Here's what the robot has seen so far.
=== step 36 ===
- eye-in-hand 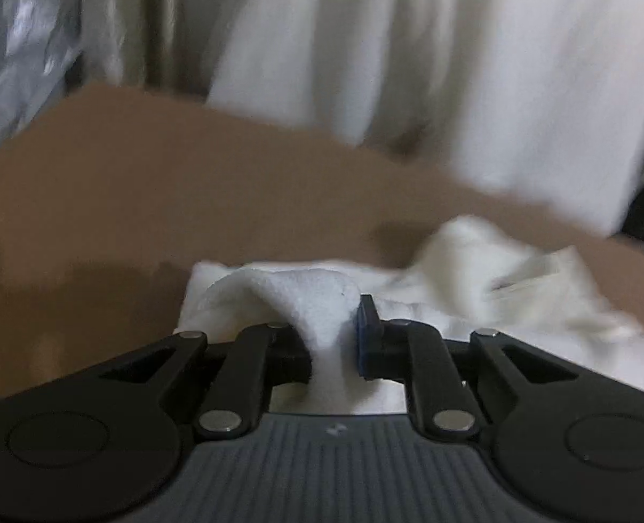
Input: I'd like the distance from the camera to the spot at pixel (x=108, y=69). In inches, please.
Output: Around 27.9 in.
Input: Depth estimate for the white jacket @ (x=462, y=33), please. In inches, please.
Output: Around 16.2 in.
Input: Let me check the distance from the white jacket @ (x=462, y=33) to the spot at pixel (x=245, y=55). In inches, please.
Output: Around 12.7 in.
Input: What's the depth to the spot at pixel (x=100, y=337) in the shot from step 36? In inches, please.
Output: Around 10.2 in.
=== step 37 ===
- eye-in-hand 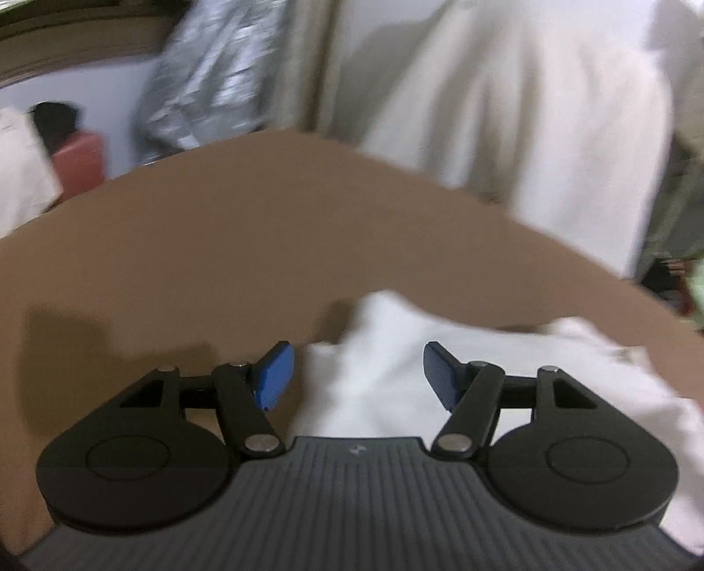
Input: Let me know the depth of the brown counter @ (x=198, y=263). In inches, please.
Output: Around 10.9 in.
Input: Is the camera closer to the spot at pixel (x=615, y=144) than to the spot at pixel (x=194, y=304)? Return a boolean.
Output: False
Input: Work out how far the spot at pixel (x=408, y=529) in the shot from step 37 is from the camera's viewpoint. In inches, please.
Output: Around 1.7 in.
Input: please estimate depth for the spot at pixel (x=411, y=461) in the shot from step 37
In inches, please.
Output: Around 2.3 in.
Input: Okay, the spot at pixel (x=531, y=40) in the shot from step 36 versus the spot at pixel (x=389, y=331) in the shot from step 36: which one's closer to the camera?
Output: The spot at pixel (x=389, y=331) in the shot from step 36.
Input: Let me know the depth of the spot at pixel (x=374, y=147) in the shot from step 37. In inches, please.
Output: Around 29.8 in.
